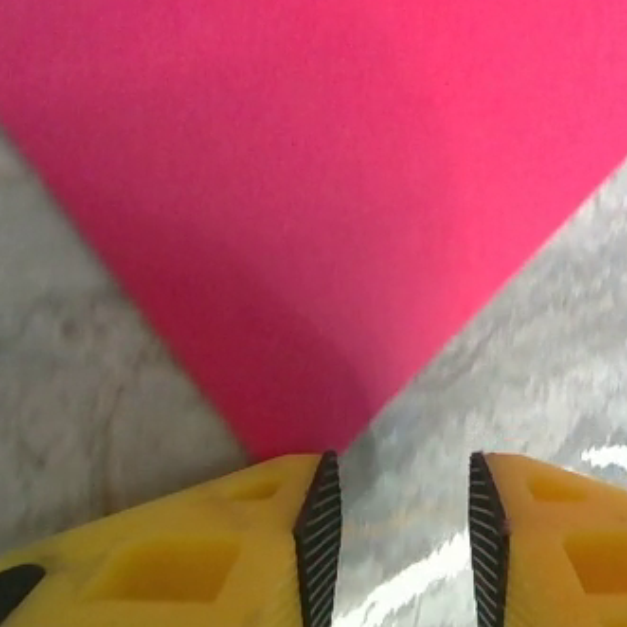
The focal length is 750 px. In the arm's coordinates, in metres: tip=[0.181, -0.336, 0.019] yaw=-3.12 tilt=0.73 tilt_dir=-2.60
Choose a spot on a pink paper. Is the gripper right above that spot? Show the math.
Pink paper: pixel (309, 23)
Spot straight below the gripper: (366, 472)
Offset right in the picture ≈ -0.009 m
Offset up in the picture ≈ 0.057 m
Picture right, in the arm's axes = (cos(yaw), sin(yaw)) = (cos(-3.12), sin(-3.12)) = (-1.000, -0.022)
Picture up, in the arm's axes = (-sin(yaw), cos(yaw)) = (0.022, -1.000)
Move = offset right * picture right + offset up * picture up = -0.009 * (-1.000, -0.022) + 0.057 * (0.022, -1.000) = (0.010, -0.057) m
New position = tip + move = (0.181, -0.336) + (0.010, -0.057) = (0.191, -0.393) m
Distance to move = sqrt(0.010^2 + (-0.057)^2) = 0.058 m
Lined up (within 0.02 m)? 0.058 >= 0.02, so no
